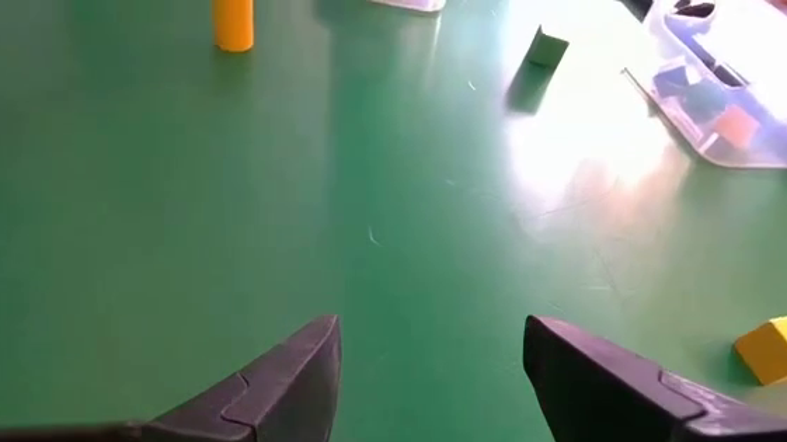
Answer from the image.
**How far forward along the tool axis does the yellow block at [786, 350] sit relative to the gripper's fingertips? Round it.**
around 13 centimetres

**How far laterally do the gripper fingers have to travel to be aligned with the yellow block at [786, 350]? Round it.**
21 centimetres to the right

